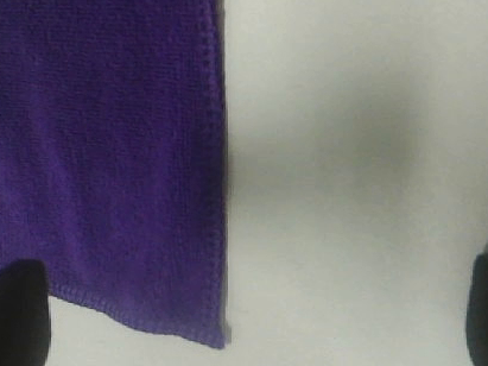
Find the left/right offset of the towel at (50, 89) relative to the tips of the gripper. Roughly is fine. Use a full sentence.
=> Centering the tool tip on the towel at (50, 89) calls for a sideways translation of 0.05 metres left.
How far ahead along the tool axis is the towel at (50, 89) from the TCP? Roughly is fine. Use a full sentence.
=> To be level with the towel at (50, 89), the gripper must still advance 0.05 metres.
